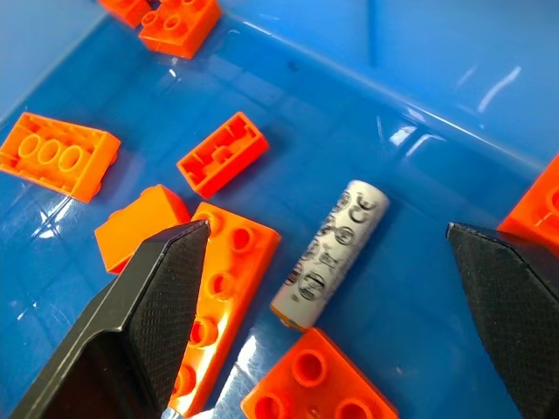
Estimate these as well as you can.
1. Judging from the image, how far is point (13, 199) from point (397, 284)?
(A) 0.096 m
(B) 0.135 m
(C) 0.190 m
C
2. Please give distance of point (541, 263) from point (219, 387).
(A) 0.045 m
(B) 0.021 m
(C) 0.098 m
C
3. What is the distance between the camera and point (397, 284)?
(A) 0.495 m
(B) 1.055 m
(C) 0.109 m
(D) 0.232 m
C
